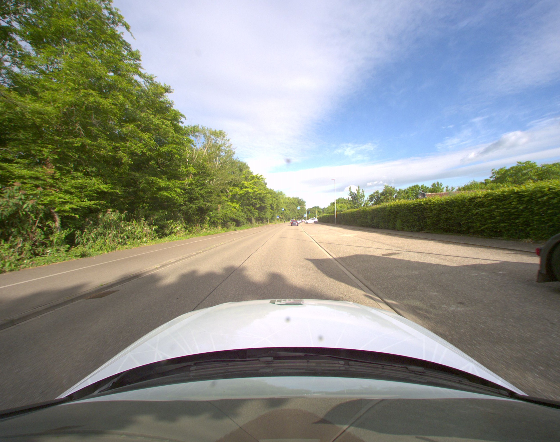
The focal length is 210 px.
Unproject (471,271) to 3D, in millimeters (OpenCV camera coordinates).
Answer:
(4572, 1244, 5099)

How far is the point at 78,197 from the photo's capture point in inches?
389

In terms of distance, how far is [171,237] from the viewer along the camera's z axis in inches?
673

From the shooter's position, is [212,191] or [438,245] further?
[212,191]

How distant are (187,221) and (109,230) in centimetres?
945

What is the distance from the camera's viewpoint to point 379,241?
11.7 m

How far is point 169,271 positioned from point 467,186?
1107 inches

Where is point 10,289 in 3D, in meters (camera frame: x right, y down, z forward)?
(-7.21, 1.81, 5.51)

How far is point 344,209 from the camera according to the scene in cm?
3988

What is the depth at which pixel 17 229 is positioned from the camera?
8.33 m

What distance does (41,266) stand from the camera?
7.82 meters

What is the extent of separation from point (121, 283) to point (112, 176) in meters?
9.18

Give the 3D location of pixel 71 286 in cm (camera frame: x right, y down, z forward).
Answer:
(-591, 183, 583)

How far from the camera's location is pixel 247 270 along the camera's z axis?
22.1ft

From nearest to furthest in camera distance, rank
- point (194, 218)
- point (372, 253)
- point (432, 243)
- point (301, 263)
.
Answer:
point (301, 263) < point (372, 253) < point (432, 243) < point (194, 218)

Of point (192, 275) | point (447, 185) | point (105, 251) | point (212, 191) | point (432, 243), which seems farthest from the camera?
point (447, 185)

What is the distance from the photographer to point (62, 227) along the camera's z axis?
384 inches

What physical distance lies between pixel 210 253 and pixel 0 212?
295 inches

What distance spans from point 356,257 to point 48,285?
9.58m

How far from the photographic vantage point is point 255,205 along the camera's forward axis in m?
56.5

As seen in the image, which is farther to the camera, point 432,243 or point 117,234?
point 117,234

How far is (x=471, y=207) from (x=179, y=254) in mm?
14557

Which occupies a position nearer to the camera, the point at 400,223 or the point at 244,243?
the point at 244,243
